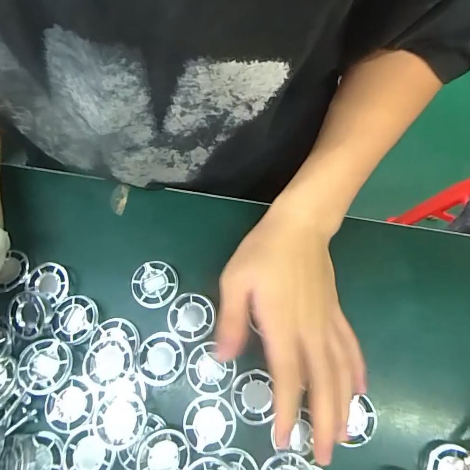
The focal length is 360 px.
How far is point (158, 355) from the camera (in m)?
0.282
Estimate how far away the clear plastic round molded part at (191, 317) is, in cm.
29.3
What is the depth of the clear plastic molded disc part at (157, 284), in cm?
30.3
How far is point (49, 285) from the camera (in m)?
0.301
